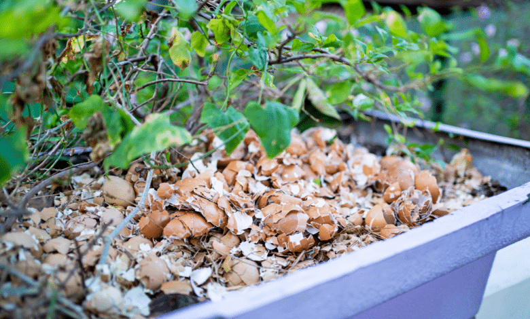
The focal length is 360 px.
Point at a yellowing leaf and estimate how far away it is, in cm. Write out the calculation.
Pixel: (179, 49)
Endpoints: (173, 26), (183, 68)
Size in pixels = sqrt((183 - 173)**2 + (68 - 26)**2) = 43 px
Actual size ~ 5.2 cm
Depth = focal length * actual size / size in pixels = 360 * 5.2 / 43 = 43.5 cm
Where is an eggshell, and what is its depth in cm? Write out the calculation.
Pixel: (105, 302)
Endpoints: (83, 304), (124, 301)
Size in pixels = sqrt((124 - 83)**2 + (304 - 301)**2) = 41 px
Actual size ~ 3.7 cm
Depth = focal length * actual size / size in pixels = 360 * 3.7 / 41 = 32.5 cm
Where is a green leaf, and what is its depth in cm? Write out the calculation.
Pixel: (147, 140)
Endpoints: (103, 161), (183, 127)
Size in pixels = sqrt((183 - 103)**2 + (161 - 127)**2) = 87 px
Actual size ~ 7.7 cm
Depth = focal length * actual size / size in pixels = 360 * 7.7 / 87 = 31.9 cm
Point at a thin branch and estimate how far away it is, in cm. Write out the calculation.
Pixel: (169, 81)
Endpoints: (132, 91), (206, 83)
Size in pixels = sqrt((206 - 132)**2 + (91 - 83)**2) = 74 px
Actual size ~ 9.4 cm
Depth = focal length * actual size / size in pixels = 360 * 9.4 / 74 = 45.7 cm
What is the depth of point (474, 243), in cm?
38.9
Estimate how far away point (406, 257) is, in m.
0.348
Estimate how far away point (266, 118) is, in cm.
34.9
